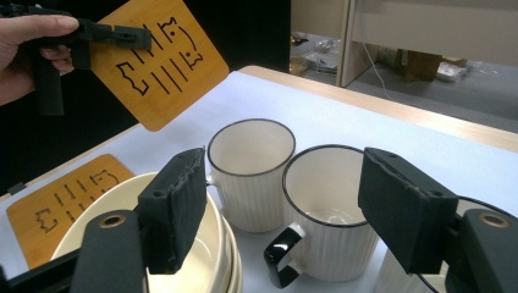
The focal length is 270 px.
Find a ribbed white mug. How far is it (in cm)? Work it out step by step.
Pixel: (251, 150)
Opposite edges: (238, 227), (256, 119)
Size in pixels = √((256 − 238)² + (227 − 119)²) = 109 px
Real size ≈ 11.9 cm
Depth = focal length × real size ÷ size in pixels = 270 × 11.9 ÷ 109 = 29.5 cm
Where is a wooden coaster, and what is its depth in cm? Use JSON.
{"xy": [44, 214], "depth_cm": 33.2}
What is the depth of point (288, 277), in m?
0.225
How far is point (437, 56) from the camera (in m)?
1.725
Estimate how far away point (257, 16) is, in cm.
147.8
